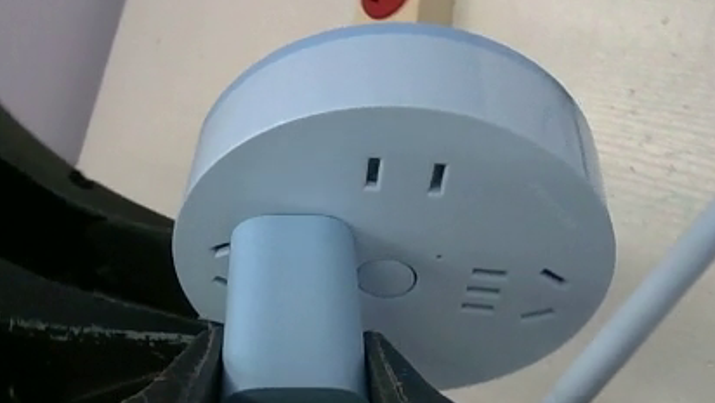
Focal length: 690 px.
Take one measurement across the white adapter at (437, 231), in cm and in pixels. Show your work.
Actual size ≈ 9.7 cm
Endpoints: (188, 294), (600, 190)
Size in pixels = sqrt((600 - 188)^2 + (294 - 190)^2) = 425 px
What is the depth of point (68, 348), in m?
0.162
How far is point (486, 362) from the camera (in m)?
0.183
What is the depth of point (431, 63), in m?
0.131
